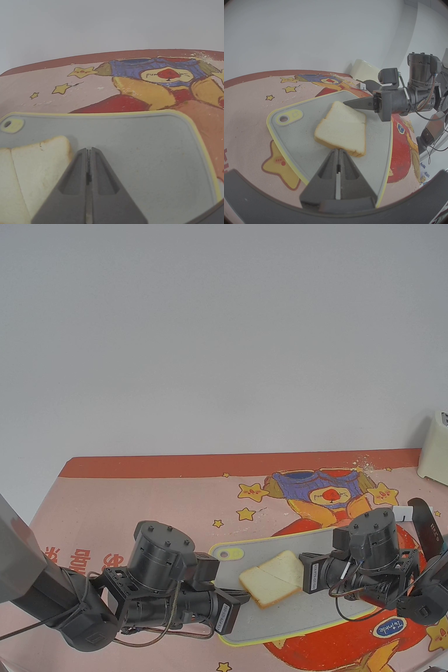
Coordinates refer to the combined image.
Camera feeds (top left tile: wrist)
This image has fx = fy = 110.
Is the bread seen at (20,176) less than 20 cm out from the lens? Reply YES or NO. YES
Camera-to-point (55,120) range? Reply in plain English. The picture puts point (55,120) at a depth of 13.0 cm.
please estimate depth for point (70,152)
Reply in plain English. The distance from the camera to point (70,152) comes out to 9.2 cm.
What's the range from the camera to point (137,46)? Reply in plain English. Point (137,46) appears at a camera distance of 31.3 cm.
